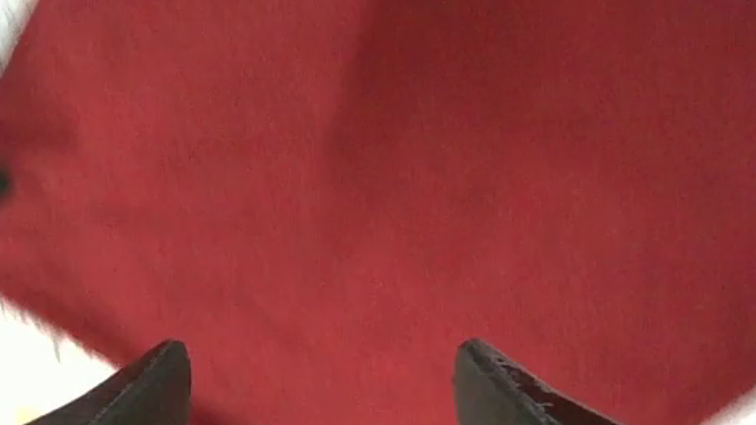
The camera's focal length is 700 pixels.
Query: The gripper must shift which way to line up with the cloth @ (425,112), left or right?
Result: Right.
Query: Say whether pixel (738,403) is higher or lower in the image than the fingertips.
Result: Lower.
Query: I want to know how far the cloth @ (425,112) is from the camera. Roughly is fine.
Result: 207 mm.
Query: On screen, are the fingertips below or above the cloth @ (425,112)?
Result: Below.
